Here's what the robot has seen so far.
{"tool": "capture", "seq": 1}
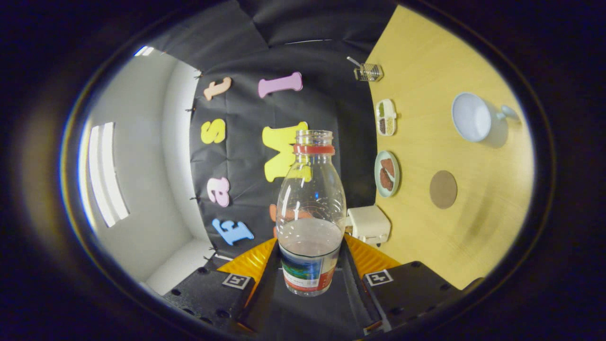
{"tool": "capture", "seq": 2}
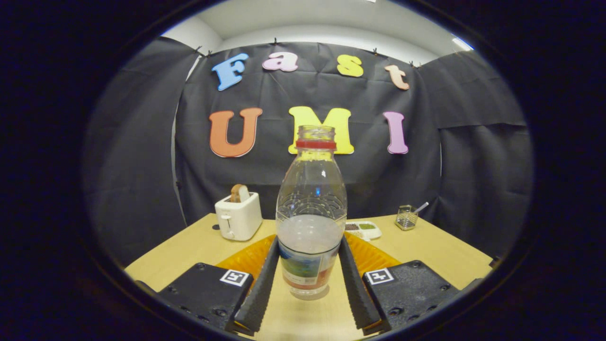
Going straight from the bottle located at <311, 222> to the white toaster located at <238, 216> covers 436 mm.
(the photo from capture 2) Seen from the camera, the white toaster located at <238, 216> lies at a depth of 459 mm.
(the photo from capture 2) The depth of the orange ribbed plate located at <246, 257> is 94 mm.
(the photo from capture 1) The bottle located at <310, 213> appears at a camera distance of 102 mm.
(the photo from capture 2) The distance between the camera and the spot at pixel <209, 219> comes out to 622 mm.
